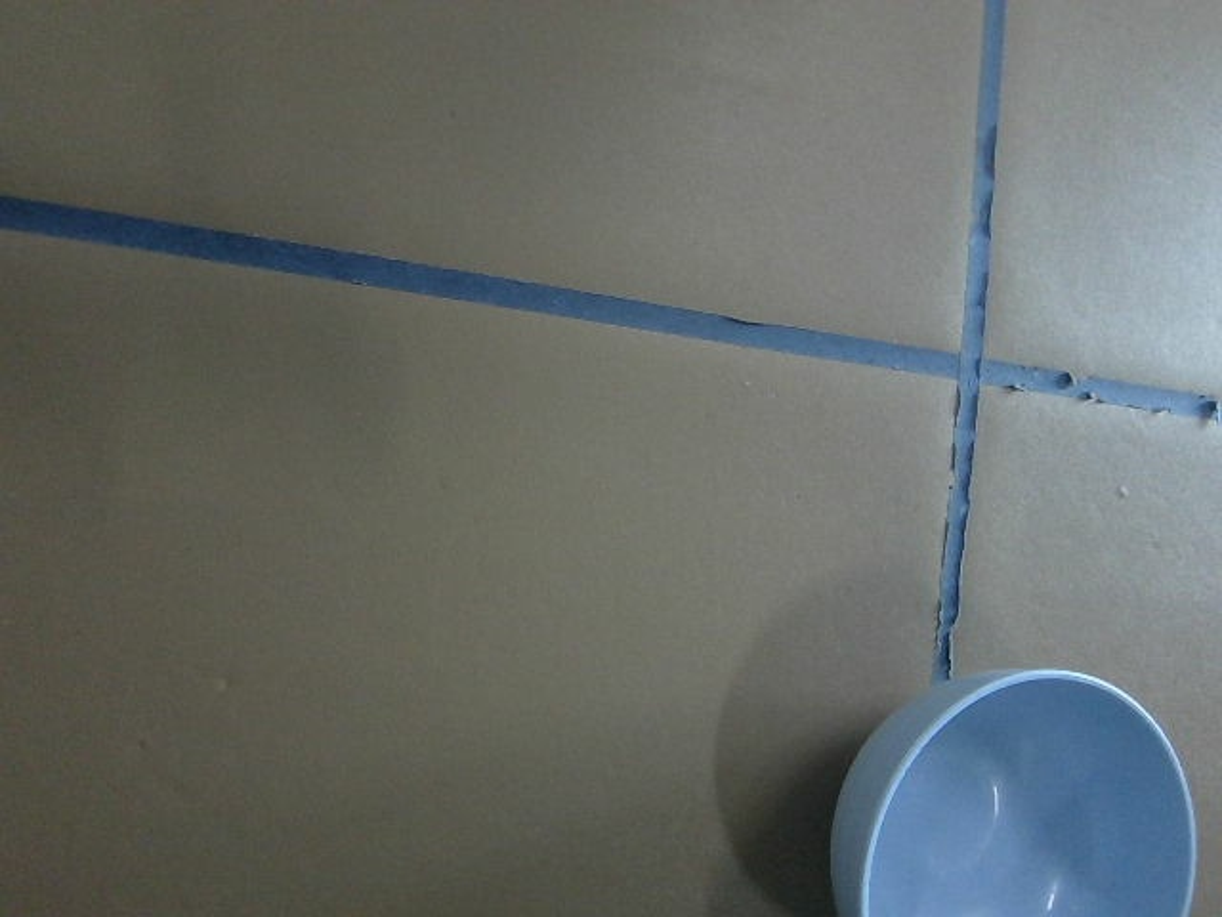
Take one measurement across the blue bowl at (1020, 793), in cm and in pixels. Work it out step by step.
Real size ≈ 12.0 cm
Edge pixels: (841, 793), (1188, 793)
Size in pixels = 1188 - 841 = 347 px
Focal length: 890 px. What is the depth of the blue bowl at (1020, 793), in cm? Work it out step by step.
Distance from the camera = focal length × real size / size in pixels = 890 × 12.0 / 347 = 30.8 cm
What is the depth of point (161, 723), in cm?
27.0
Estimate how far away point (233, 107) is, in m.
0.277
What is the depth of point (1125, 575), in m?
0.369
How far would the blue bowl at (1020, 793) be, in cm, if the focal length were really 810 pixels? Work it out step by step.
Distance from the camera = focal length × real size / size in pixels = 810 × 12.0 / 347 = 28.0 cm
